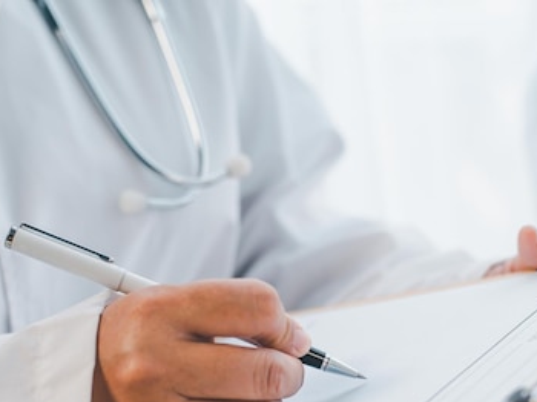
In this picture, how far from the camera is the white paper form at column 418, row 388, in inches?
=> It's about 22.8 inches away.
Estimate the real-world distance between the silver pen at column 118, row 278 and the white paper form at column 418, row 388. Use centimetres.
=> Approximately 12.5 centimetres.
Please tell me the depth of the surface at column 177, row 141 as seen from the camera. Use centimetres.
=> The camera is 76.0 centimetres from the surface at column 177, row 141.
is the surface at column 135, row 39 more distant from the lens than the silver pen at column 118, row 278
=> Yes.
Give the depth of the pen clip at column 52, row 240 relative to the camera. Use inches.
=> Roughly 23.0 inches from the viewpoint.
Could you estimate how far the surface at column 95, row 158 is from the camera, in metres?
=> That's 0.723 metres.
